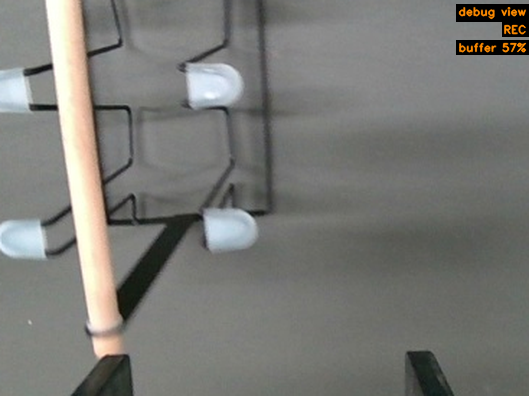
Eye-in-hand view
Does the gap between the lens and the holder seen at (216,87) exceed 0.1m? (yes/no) yes
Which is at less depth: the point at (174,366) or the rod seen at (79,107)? It's the rod seen at (79,107).
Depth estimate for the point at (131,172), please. That's 0.441m.
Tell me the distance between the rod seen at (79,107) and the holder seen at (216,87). 0.062m or so.
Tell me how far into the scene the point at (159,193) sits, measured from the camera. 0.444m.
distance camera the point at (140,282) The point at (140,282) sits about 0.325m away.
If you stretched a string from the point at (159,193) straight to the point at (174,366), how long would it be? It's about 0.154m.
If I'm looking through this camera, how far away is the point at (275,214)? 0.441m.
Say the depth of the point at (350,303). Estimated at 0.457m.
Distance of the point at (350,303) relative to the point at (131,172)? 0.204m or so.
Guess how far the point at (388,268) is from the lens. Around 0.446m.
